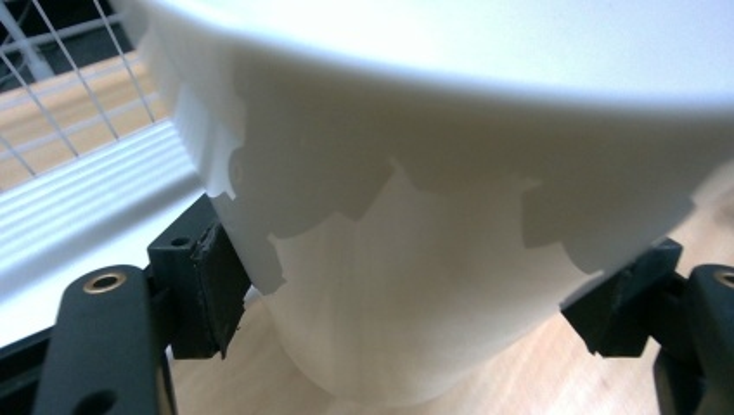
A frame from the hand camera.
Would you say the surface at (64, 165) sits under 6 in away from the camera? Reply YES or NO.
Answer: NO.
How far does the surface at (689, 372) lie from the point of view of this shot in inches? Digits only.
Answer: 2.6
From this vantage point, how far off is the surface at (158, 158) in inches? Digits only.
Answer: 9.3
